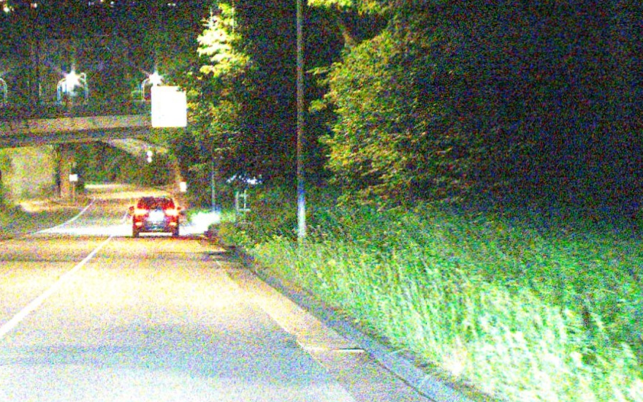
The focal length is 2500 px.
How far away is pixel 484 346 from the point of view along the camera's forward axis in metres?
19.5

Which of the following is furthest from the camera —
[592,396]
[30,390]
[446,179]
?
[446,179]

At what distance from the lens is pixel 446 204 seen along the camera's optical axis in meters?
33.9

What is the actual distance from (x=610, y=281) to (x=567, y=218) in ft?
23.4

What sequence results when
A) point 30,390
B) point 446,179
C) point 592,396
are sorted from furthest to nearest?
1. point 446,179
2. point 30,390
3. point 592,396

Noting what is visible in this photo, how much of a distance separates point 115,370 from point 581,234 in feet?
27.5

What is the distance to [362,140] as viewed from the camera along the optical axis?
4514 cm

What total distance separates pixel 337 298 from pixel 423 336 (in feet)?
36.4

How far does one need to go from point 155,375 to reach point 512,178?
13070 millimetres

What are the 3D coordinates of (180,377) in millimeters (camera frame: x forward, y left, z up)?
(21123, 1189, -1483)

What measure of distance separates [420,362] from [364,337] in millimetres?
5810

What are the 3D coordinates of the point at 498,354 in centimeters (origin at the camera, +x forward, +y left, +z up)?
(1740, -122, -105)

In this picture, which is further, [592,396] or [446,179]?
[446,179]

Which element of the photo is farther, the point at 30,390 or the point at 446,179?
the point at 446,179

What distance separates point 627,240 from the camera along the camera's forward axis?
2407 cm

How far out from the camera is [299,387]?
2041 cm

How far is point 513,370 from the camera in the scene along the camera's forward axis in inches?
669

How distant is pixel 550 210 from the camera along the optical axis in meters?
31.3

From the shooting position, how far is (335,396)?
1954 centimetres

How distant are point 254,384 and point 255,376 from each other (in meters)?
1.05

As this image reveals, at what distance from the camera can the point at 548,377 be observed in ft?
52.5

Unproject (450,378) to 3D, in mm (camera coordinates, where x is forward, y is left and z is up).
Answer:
(19000, -974, -1335)
